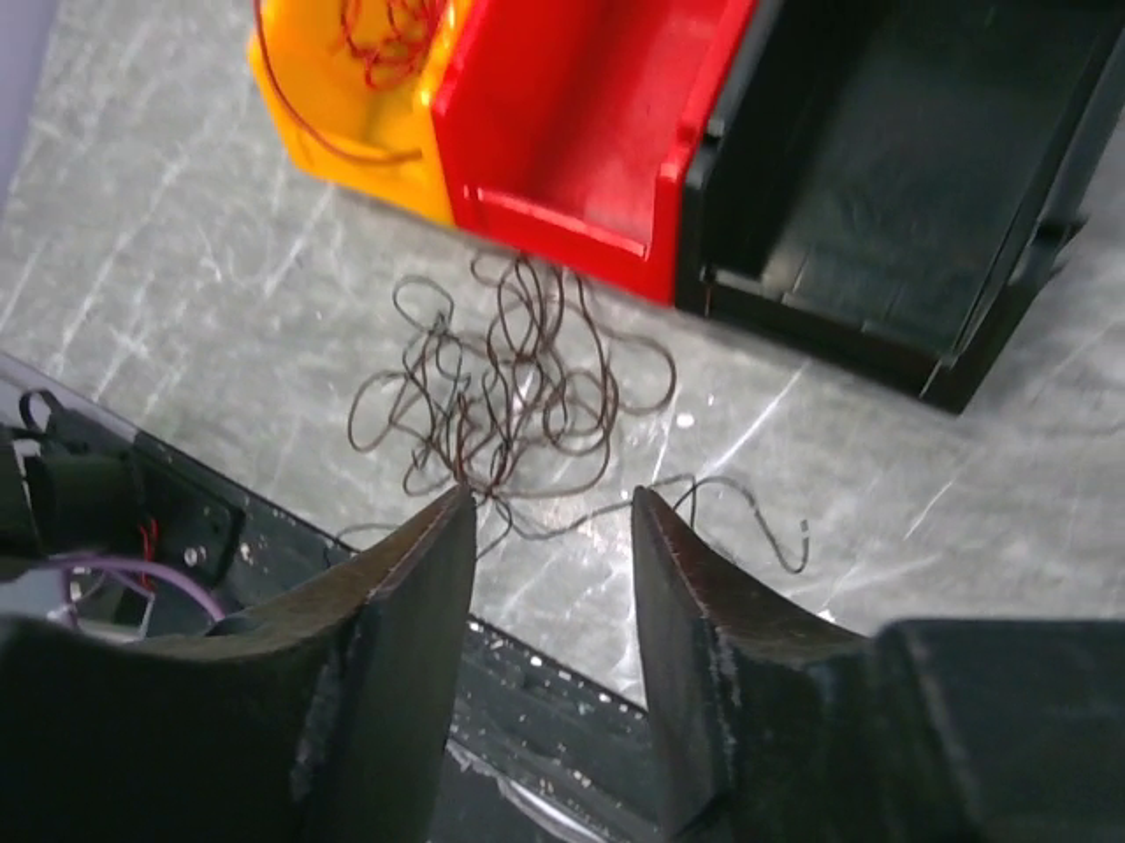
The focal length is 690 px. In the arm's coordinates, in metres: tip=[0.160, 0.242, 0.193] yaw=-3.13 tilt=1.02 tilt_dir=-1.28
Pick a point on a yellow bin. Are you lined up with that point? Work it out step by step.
Yellow bin: at (380, 127)
Going straight down, the gripper lands at: (735, 487)
Error right in the image: about -0.199 m
Error up in the image: about 0.208 m
Image right, in the arm's axes = (cos(yaw), sin(yaw)) = (cos(-3.13), sin(-3.13)) = (-1.000, -0.012)
Image up, in the arm's axes = (-sin(yaw), cos(yaw)) = (0.012, -1.000)
Move = error right * image right + error up * image up = -0.199 * (-1.000, -0.012) + 0.208 * (0.012, -1.000) = (0.201, -0.206) m
New position = tip + move = (0.160, 0.242) + (0.201, -0.206) = (0.361, 0.036) m
Distance to move = sqrt(0.201^2 + (-0.206)^2) = 0.288 m
Lined up (within 0.02 m)? 0.288 >= 0.02, so no
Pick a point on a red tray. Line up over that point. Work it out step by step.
Red tray: at (572, 106)
Going straight down, the gripper lands at: (735, 487)
Error right in the image: about -0.078 m
Error up in the image: about 0.196 m
Image right, in the arm's axes = (cos(yaw), sin(yaw)) = (cos(-3.13), sin(-3.13)) = (-1.000, -0.012)
Image up, in the arm's axes = (-sin(yaw), cos(yaw)) = (0.012, -1.000)
Move = error right * image right + error up * image up = -0.078 * (-1.000, -0.012) + 0.196 * (0.012, -1.000) = (0.080, -0.195) m
New position = tip + move = (0.160, 0.242) + (0.080, -0.195) = (0.240, 0.047) m
Distance to move = sqrt(0.080^2 + (-0.195)^2) = 0.211 m
Lined up before the move (within 0.02 m)? 0.211 >= 0.02, so no
